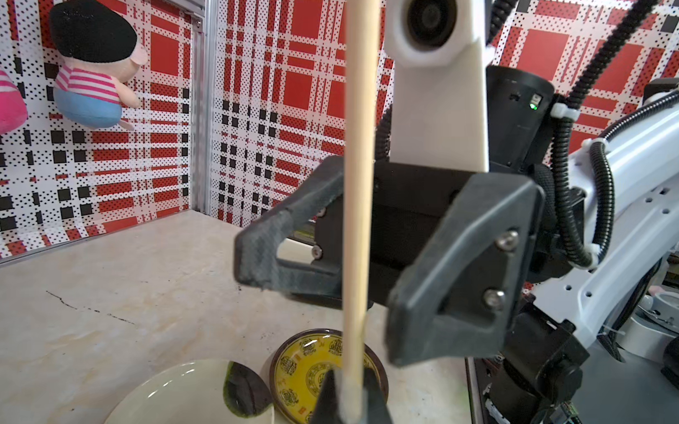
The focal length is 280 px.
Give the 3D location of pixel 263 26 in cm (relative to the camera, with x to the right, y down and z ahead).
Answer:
(-17.0, -39.5, 66.6)

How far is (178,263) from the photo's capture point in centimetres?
53.0

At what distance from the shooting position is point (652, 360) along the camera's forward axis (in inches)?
20.56

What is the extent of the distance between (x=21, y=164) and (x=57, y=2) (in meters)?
0.243

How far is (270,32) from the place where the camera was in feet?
2.182

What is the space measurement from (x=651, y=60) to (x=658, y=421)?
543 mm

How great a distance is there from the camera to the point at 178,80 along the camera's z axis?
2.244 feet

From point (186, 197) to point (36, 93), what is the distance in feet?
1.140

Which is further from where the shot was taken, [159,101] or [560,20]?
[159,101]

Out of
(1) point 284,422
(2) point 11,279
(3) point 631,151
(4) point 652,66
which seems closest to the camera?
(3) point 631,151

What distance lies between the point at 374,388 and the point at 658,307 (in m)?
0.825

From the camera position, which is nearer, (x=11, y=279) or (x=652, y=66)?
(x=11, y=279)

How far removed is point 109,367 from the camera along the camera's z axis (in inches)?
12.73

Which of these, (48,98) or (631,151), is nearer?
(631,151)

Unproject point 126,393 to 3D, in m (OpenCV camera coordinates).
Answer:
(-0.226, 0.182, 0.300)

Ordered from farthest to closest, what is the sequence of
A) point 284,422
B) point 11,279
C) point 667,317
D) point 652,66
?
point 667,317
point 652,66
point 11,279
point 284,422

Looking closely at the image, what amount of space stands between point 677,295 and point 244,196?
1064 millimetres

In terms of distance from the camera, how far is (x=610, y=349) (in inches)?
20.73

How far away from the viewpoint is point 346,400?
0.072 metres

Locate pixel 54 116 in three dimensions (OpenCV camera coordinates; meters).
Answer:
(-0.482, -0.150, 0.500)

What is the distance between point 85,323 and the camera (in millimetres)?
371

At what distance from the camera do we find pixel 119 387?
30.5 centimetres

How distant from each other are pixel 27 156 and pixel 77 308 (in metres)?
0.274
